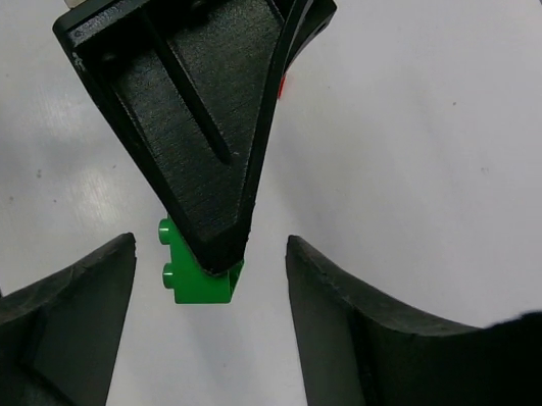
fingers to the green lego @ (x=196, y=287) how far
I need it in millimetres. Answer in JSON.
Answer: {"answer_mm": 19}
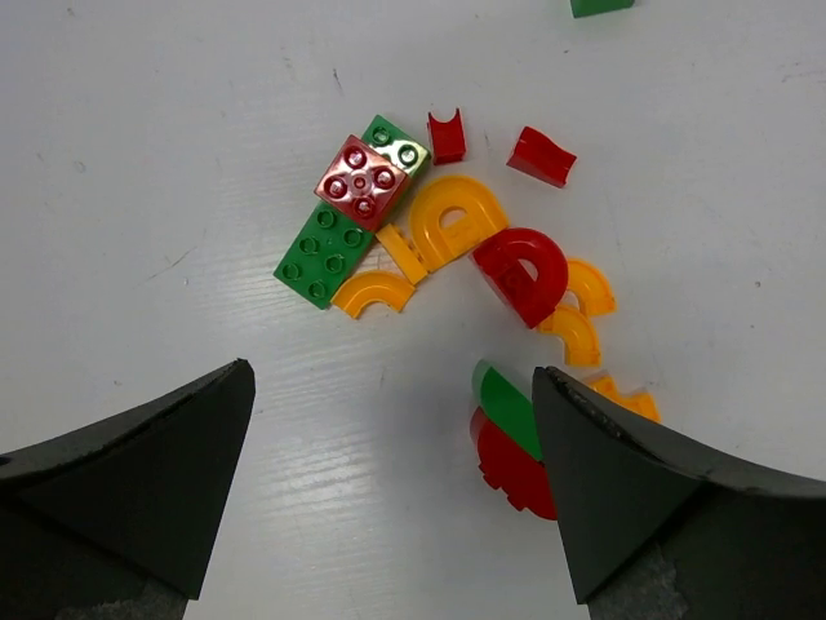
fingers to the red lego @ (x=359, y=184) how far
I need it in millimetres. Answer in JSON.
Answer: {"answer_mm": 112}
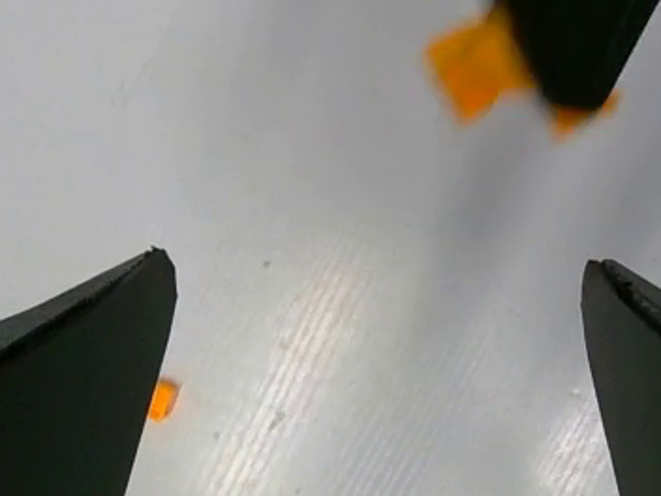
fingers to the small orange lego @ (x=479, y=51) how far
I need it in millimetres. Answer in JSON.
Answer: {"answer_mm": 49}
